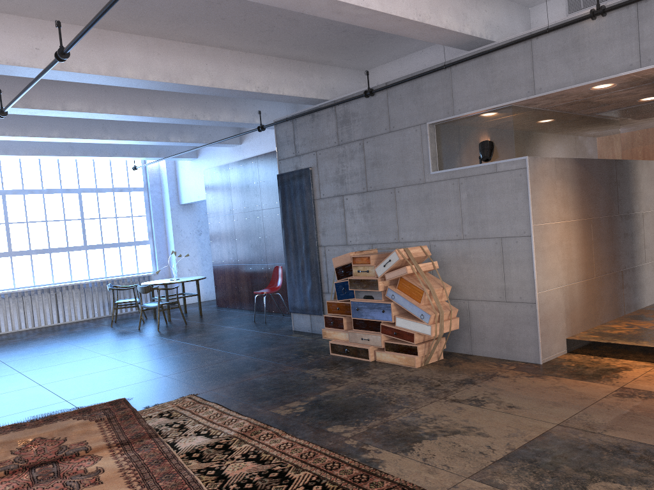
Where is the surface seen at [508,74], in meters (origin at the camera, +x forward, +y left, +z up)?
(5.80, -1.61, 1.87)

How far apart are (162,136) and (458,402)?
8039 mm

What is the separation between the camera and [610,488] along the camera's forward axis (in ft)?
10.4

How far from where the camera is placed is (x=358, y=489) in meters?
3.39

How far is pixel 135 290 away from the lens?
13538 millimetres

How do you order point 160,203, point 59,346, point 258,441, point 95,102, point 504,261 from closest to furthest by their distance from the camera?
point 258,441
point 504,261
point 95,102
point 59,346
point 160,203

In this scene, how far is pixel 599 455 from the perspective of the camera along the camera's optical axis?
142 inches

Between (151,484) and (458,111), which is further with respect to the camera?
(458,111)

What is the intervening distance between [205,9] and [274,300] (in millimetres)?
5846

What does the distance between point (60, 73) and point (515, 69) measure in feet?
15.5

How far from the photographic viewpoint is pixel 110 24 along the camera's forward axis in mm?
6062

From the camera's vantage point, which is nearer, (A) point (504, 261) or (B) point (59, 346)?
(A) point (504, 261)

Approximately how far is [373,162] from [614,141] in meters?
3.24

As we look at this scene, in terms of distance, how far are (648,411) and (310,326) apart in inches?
210

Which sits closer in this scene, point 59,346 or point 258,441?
point 258,441

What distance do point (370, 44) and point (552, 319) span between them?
422 centimetres

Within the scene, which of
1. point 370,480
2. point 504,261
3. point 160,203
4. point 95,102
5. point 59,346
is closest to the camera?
point 370,480

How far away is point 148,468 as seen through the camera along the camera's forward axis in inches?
156

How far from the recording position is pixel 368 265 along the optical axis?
6496mm

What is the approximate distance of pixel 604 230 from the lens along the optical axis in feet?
22.5

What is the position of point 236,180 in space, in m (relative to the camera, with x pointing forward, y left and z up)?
(11.89, 2.41, 1.61)

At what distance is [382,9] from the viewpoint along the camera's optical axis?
5.03m

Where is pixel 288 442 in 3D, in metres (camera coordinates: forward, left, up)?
(4.23, 0.47, -1.39)
